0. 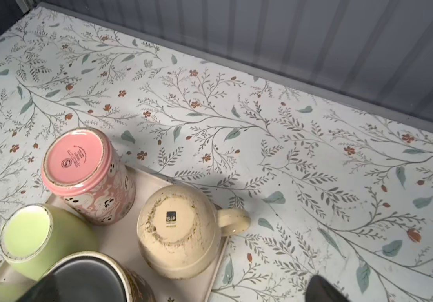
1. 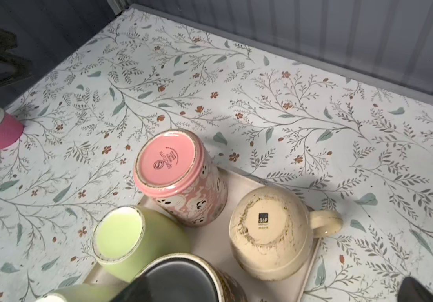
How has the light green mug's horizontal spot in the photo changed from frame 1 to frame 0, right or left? left
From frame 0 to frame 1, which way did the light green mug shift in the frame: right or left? right
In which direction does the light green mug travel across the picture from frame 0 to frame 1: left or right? right
